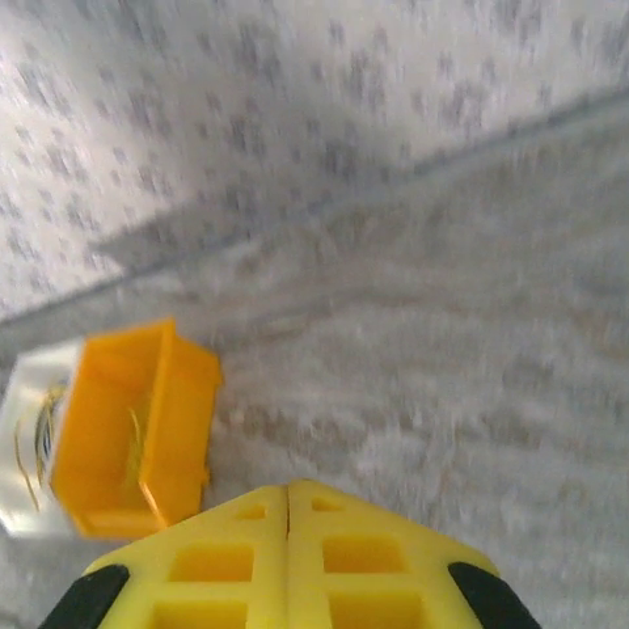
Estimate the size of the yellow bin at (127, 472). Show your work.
True span ≈ 18.4 cm
Opposite edges: (120, 538), (149, 325)
Span in the image = √((149 - 120)² + (538 - 325)²) = 215 px
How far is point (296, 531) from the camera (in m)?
0.07
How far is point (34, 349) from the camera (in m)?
0.72
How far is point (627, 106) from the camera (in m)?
0.38
